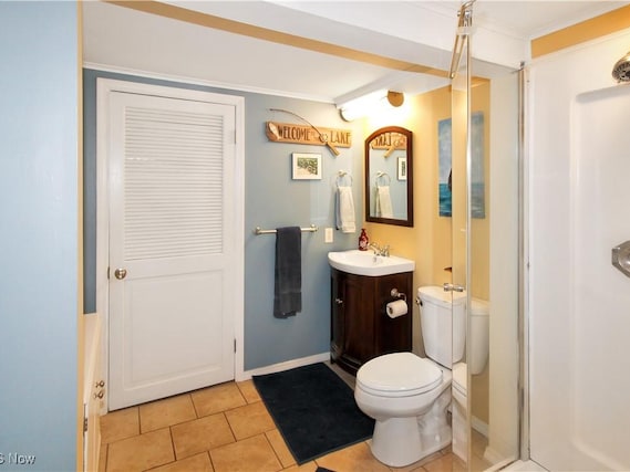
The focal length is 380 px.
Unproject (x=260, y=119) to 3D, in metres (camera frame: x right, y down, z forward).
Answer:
(-0.41, -0.88, 2.89)

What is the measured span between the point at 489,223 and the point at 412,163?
1.04 m

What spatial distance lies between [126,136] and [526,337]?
264cm

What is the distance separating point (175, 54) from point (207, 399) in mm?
2249

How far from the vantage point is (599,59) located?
60.6 inches

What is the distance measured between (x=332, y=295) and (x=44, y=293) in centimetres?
242

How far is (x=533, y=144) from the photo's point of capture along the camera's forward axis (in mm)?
1820

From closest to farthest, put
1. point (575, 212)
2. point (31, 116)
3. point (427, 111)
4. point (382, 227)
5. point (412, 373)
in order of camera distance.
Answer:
point (31, 116) < point (575, 212) < point (412, 373) < point (427, 111) < point (382, 227)

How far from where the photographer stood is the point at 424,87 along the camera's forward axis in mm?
2593

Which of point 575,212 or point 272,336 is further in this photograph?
point 272,336

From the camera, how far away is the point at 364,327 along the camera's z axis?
8.90 ft

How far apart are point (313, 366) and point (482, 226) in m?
1.95

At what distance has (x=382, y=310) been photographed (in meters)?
2.65

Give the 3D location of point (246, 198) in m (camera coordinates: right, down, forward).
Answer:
(-0.51, -0.28, 2.87)

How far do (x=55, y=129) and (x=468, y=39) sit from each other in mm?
1437

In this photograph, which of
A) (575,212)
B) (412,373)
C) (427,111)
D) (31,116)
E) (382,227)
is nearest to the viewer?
(31,116)

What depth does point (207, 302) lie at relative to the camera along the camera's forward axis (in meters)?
2.81

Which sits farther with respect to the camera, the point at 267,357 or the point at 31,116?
the point at 267,357

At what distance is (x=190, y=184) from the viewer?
2688 mm

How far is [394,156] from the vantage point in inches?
115

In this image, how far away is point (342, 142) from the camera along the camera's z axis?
318cm

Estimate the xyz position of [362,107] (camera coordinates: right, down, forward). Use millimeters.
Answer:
(378, -1014, 2981)

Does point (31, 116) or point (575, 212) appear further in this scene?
point (575, 212)
